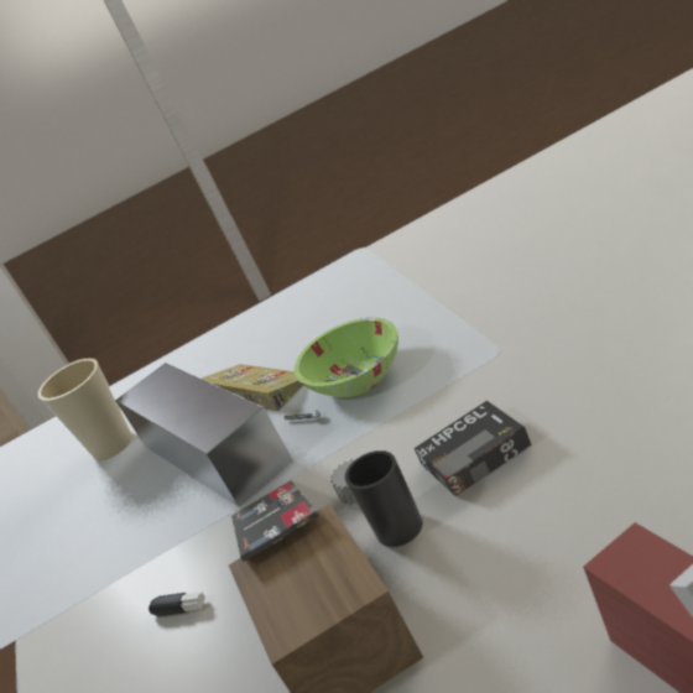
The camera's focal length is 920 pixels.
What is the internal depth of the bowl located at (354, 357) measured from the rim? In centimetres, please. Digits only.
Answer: 2.9
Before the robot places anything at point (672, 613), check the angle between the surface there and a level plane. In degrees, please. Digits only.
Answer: 0
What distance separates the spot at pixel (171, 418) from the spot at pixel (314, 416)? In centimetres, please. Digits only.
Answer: 13.0
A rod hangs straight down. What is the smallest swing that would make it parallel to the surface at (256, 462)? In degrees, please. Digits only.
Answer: 0
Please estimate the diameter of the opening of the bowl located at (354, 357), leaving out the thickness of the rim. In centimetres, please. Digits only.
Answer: 9.5
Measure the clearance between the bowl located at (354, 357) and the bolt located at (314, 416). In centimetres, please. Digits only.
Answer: 1.5
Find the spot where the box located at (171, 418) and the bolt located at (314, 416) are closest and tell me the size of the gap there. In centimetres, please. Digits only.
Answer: 3.1
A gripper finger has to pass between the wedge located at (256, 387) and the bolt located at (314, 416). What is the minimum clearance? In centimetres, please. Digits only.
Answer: 2.3
